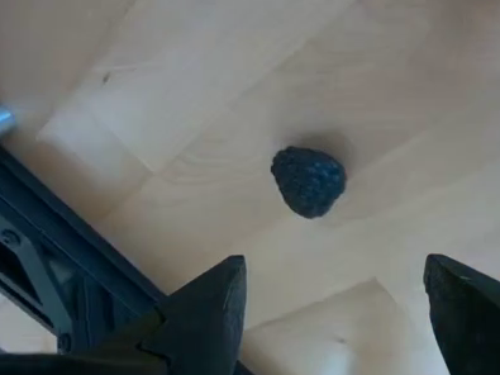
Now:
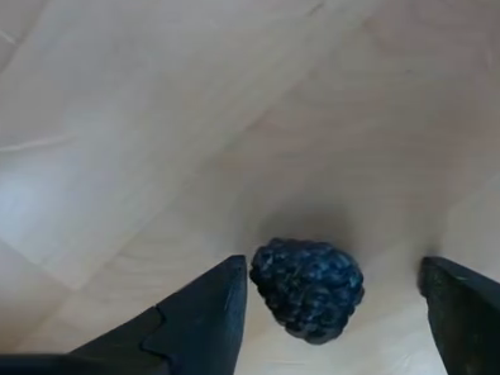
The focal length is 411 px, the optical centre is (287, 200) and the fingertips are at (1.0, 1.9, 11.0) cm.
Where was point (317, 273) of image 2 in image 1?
[313, 168]
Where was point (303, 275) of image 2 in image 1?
[303, 169]
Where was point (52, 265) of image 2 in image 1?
[141, 154]
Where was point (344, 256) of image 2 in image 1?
[334, 161]
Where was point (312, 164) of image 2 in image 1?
[321, 94]
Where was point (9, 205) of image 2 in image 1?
[118, 106]
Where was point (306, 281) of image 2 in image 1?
[305, 173]
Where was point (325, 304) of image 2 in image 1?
[316, 189]
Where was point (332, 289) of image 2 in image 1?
[321, 179]
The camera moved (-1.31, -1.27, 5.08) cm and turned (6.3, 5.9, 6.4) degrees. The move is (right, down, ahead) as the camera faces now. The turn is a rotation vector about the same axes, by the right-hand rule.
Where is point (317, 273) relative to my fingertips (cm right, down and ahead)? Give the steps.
Same point in image 1: (313, 168)
Lens distortion: small
Without the rotation = (313, 168) rotated by (-6.3, -5.9, -6.4) degrees = (269, 213)
Shift in y = 213 - 273 = -60 px
Pixels from centre = 213 - 200 = 13 px
Depth = (focal length × move down - pixels from centre × move ahead) / shift = (411 × (-1.27) - 13 × 5.08) / (-60) = (-521.97 - 66.04) / (-60) = -588.01 / (-60) = 9.8 cm
Right of the camera = (x - centre x) × depth / focal length = (317 - 287) × 9.8 / 411 = 0.7 cm
Down from the camera = (y - centre y) × depth / focal length = (273 - 200) × 9.8 / 411 = 1.7 cm
Offset = (right, down, depth) - fingertips = (0.7, 1.7, 9.8) - (1.0, 1.9, 11.0) = (-0.3, -0.2, -1.2) cm
Between the fingers? yes
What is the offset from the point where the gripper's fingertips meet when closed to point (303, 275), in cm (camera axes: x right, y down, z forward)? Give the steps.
Same point in image 1: (303, 169)
Lens distortion: small
Without the rotation = (303, 169) rotated by (-6.3, -5.9, -6.4) degrees = (260, 215)
Shift in y = 215 - 275 = -60 px
Pixels from centre = 215 - 200 = 15 px
Depth = (focal length × move down - pixels from centre × move ahead) / shift = (411 × (-1.27) - 15 × 5.08) / (-60) = (-521.97 - 76.2) / (-60) = -598.17 / (-60) = 10.0 cm
Right of the camera = (x - centre x) × depth / focal length = (303 - 287) × 10.0 / 411 = 0.4 cm
Down from the camera = (y - centre y) × depth / focal length = (275 - 200) × 10.0 / 411 = 1.8 cm
Offset = (right, down, depth) - fingertips = (0.4, 1.8, 10.0) - (1.0, 1.9, 11.0) = (-0.6, -0.1, -1.0) cm
Between the fingers? yes
